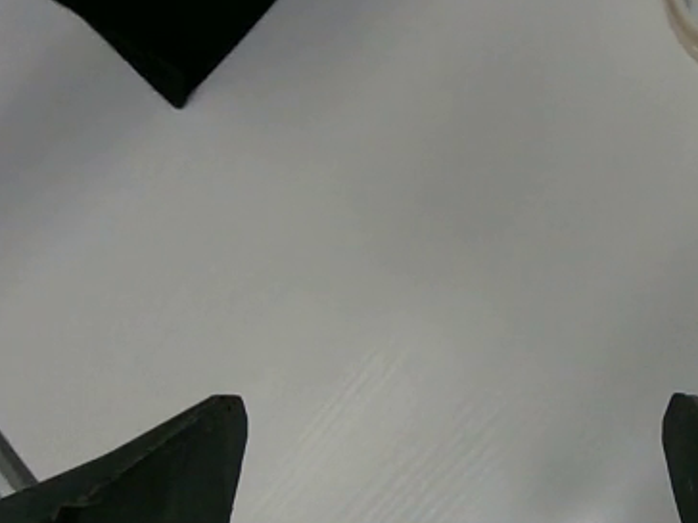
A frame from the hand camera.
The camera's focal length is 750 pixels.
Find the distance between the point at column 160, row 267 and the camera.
47.6 cm.
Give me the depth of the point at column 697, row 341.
33.8 cm.
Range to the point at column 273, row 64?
48.3 cm.
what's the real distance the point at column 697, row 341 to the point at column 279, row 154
26.1 cm.
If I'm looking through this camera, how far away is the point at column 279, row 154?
46.3 cm.
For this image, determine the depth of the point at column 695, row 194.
35.7 cm.
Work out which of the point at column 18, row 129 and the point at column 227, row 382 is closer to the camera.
The point at column 227, row 382.
